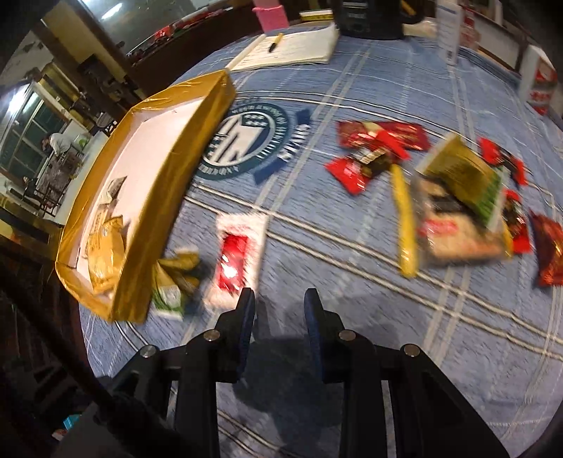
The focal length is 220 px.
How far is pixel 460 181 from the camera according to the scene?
0.328 ft

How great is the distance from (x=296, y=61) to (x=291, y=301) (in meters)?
0.32

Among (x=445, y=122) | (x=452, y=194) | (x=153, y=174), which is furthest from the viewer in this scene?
(x=153, y=174)

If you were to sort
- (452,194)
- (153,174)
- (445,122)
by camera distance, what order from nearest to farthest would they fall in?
(452,194)
(445,122)
(153,174)

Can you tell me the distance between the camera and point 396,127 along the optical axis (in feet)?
0.50

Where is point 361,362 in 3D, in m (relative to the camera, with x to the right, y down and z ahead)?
(0.028, 0.042, 0.061)

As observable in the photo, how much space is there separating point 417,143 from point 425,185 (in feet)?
0.18

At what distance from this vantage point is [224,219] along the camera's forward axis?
167 millimetres

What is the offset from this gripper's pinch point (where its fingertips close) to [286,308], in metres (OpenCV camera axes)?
(0.004, 0.009, 0.006)

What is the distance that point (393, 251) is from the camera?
0.13 metres

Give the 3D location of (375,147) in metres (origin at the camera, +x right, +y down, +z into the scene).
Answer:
(0.074, -0.070, 0.145)

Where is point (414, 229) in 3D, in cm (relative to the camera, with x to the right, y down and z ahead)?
(8.8, -0.5, 12.1)

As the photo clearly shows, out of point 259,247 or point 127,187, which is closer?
point 259,247

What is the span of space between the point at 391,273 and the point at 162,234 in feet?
0.60

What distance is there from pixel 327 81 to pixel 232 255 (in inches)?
9.22

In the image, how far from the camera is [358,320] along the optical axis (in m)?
0.12

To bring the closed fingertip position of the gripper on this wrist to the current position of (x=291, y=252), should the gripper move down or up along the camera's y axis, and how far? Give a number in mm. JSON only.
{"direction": "up", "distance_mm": 27}

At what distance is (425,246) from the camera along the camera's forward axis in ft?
0.37

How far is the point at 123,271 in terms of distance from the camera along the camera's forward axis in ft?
0.44

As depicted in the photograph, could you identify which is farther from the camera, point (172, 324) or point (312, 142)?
point (312, 142)

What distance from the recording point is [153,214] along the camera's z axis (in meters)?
0.16

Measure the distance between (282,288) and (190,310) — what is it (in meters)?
0.08

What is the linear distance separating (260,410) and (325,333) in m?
0.09

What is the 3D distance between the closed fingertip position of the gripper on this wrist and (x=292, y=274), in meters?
0.02

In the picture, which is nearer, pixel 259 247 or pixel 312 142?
pixel 259 247

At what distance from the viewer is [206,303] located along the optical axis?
151 mm

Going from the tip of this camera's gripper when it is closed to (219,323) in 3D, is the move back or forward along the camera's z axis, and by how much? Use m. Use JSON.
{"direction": "back", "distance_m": 0.041}
